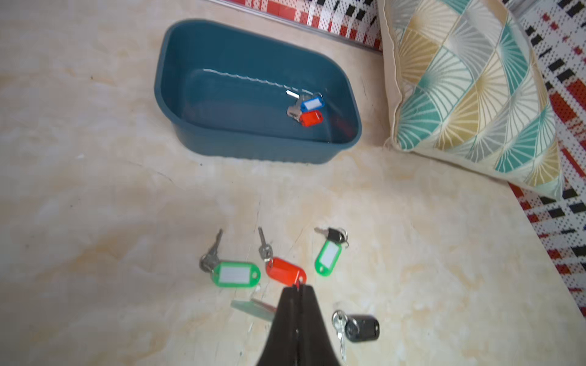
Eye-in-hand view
(1) Give me the depth of the spot at (282, 185).
Solution: The depth is 11.0 inches.
(2) Does the spot at (182, 244) or the spot at (512, 72) sit farther from the camera?
Solution: The spot at (512, 72) is further away.
(3) Need depth of the spot at (404, 274) from the camera.
Solution: Estimated at 11.5 inches.
(4) How far off is the spot at (282, 185) from the spot at (404, 274)?
Solution: Roughly 8.2 inches in a straight line.
(5) What distance separates the spot at (351, 225) from the camera?
Solution: The spot at (351, 225) sits about 11.6 inches away.
(6) Looking at this photo, what's the depth of the spot at (229, 295)?
Solution: The depth is 8.2 inches.
